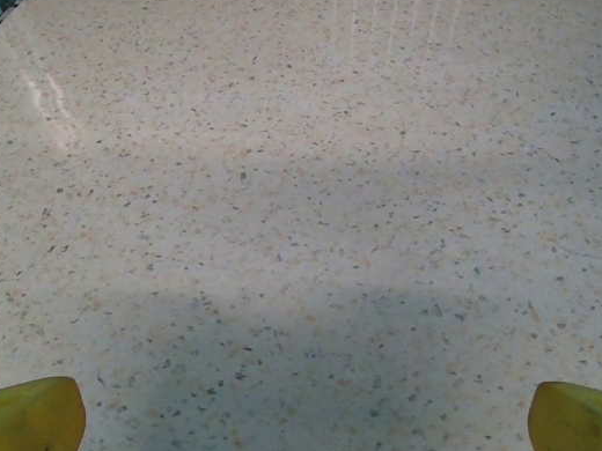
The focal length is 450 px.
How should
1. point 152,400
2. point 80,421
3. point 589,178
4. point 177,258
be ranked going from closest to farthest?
1. point 80,421
2. point 152,400
3. point 177,258
4. point 589,178

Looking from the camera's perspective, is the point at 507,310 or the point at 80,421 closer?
the point at 80,421

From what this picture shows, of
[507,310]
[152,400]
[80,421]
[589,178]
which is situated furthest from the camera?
[589,178]

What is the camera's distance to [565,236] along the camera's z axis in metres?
0.213

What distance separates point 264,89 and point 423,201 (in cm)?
12.9

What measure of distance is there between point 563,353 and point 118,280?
191 millimetres

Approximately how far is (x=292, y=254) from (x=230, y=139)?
9.0 centimetres

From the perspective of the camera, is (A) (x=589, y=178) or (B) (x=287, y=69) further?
(B) (x=287, y=69)

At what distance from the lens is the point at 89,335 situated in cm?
18.7

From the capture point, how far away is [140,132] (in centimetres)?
26.8

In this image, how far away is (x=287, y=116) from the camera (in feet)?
0.896

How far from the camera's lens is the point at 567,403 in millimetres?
79

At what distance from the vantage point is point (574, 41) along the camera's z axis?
31.7cm

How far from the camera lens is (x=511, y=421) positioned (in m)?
0.161

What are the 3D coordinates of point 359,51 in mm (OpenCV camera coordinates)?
(40, -120, 315)

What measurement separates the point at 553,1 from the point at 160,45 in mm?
301

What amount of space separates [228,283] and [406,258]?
0.082 meters

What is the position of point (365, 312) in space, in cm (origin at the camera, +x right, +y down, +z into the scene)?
(2.7, 3.7, 19.1)

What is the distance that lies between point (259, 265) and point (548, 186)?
0.503ft

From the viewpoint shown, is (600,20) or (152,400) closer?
(152,400)

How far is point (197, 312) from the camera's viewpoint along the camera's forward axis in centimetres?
19.3

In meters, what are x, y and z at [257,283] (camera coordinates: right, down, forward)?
(-0.019, 0.026, 0.201)

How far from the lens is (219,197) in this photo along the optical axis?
0.234 m
